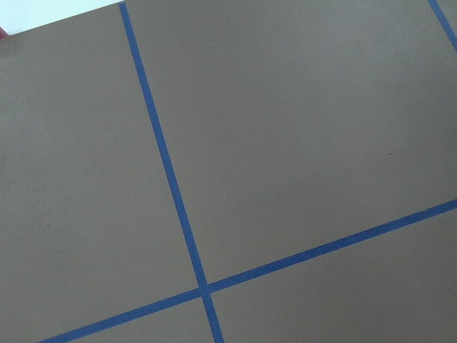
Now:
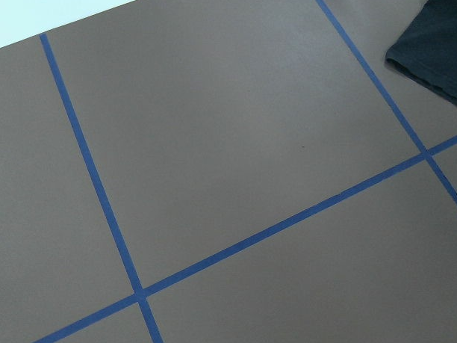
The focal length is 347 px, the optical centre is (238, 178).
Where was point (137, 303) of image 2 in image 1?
[200, 298]
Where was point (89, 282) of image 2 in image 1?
[154, 270]
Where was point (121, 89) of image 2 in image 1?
[199, 70]
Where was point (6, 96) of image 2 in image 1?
[82, 66]
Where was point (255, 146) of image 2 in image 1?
[337, 147]
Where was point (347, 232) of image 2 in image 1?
[429, 252]
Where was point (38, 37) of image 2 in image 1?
[117, 5]
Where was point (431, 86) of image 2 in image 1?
out of view
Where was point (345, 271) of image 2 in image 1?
[422, 295]
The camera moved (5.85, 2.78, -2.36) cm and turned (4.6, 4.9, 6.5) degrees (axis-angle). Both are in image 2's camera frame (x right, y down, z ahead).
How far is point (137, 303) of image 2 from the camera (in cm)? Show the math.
Match in image 1: (200, 298)
Lens distortion: small
With the camera's turn undone = (200, 298) rotated by (-4.6, -4.9, -6.5) degrees = (184, 337)
Disparity in x = 184 - 137 = 47 px
Pixels from centre = 184 - 238 = -54 px
Depth = (focal length * move right - pixels from centre * move ahead) / disparity = (347 * 5.85 - (-54) * (-2.36)) / 47 = (2029.95 - 127.44) / 47 = 1902.51 / 47 = 40.5 cm
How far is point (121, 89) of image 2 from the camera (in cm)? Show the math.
Match in image 1: (199, 70)
Lens distortion: small
With the camera's turn undone = (199, 70) rotated by (-4.6, -4.9, -6.5) degrees = (159, 105)
Disparity in x = 159 - 121 = 38 px
Pixels from centre = 159 - 238 = -79 px
Depth = (focal length * move right - pixels from centre * move ahead) / disparity = (347 * 5.85 - (-79) * (-2.36)) / 38 = (2029.95 - 186.44) / 38 = 1843.51 / 38 = 48.5 cm
